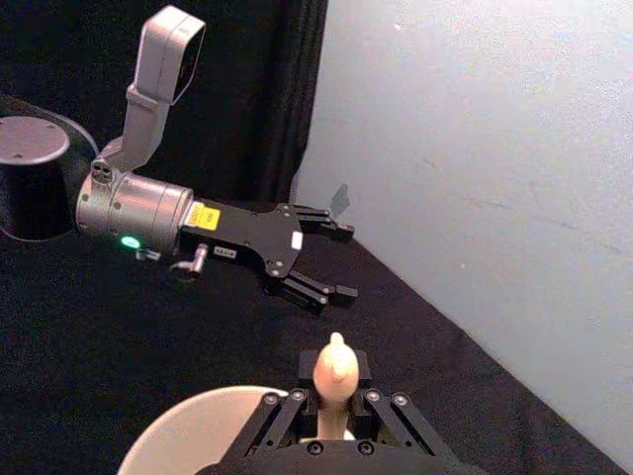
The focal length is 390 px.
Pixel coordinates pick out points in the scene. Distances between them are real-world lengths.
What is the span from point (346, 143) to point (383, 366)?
1.594 ft

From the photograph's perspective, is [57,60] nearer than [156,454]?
No

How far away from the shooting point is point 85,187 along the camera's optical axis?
11.21 inches

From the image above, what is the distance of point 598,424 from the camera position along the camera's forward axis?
0.371 meters

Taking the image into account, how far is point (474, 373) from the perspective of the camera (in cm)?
42.6

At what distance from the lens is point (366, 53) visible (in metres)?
0.717

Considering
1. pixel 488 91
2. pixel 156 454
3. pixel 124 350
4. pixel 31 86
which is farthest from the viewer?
pixel 31 86

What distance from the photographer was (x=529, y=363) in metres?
0.432

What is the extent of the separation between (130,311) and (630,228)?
19.19 inches

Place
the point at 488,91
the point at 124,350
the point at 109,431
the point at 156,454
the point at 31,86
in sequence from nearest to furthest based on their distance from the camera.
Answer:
the point at 156,454, the point at 109,431, the point at 124,350, the point at 488,91, the point at 31,86

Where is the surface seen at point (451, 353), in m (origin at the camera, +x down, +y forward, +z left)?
(0.136, 0.453, -0.160)

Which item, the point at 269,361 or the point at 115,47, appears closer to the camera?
the point at 269,361

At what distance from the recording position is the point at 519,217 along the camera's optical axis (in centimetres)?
44.7

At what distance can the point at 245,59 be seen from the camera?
857mm

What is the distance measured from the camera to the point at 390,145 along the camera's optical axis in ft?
2.145

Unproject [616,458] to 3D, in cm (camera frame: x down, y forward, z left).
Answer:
(20.5, 35.9, -28.0)

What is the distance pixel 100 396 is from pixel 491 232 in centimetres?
44.5

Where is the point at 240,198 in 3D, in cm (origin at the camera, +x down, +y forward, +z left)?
(-10.0, 98.9, 18.6)

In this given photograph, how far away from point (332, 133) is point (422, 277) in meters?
0.387

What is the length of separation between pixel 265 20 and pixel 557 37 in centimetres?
62.0

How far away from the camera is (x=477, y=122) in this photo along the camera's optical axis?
1.642 ft

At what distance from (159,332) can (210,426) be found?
167 mm

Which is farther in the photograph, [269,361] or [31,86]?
[31,86]
